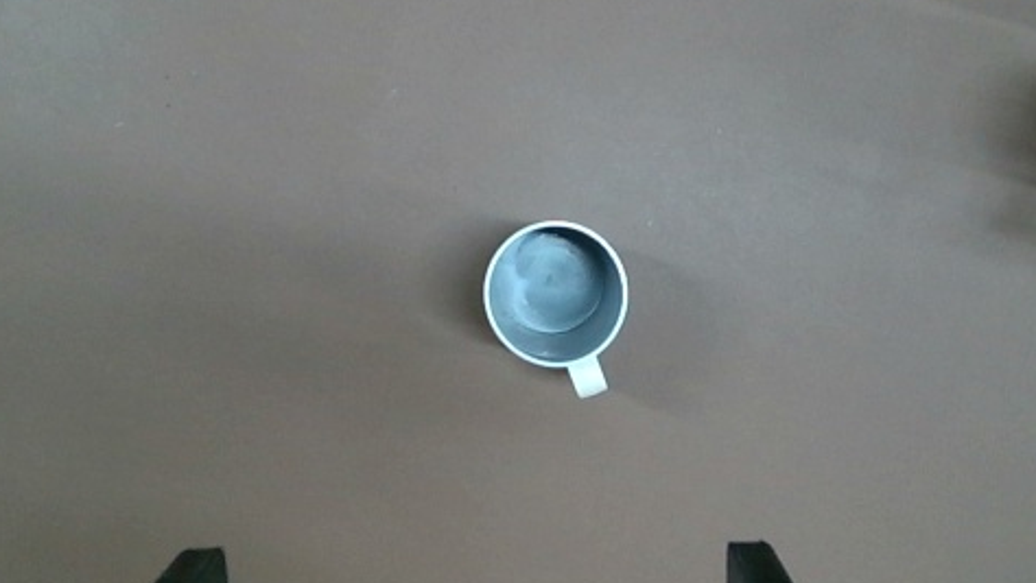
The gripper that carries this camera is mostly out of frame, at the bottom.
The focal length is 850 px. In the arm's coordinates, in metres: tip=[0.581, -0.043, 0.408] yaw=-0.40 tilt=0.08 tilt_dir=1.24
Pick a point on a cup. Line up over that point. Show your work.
Cup: at (558, 280)
Going straight down, the gripper lands at: (518, 318)
Offset right in the image: about 0.027 m
Offset up in the image: about 0.024 m
Image right, in the arm's axes = (cos(yaw), sin(yaw)) = (cos(-0.40), sin(-0.40)) = (0.921, -0.389)
Image up, in the arm's axes = (-sin(yaw), cos(yaw)) = (0.389, 0.921)
Move = offset right * image right + offset up * image up = 0.027 * (0.921, -0.389) + 0.024 * (0.389, 0.921) = (0.034, 0.012) m
Goal = tip + move = (0.581, -0.043) + (0.034, 0.012) = (0.615, -0.031) m
Length of the move = sqrt(0.034^2 + 0.012^2) = 0.036 m
Lined up to begin with (within 0.02 m)? 0.036 >= 0.02, so no
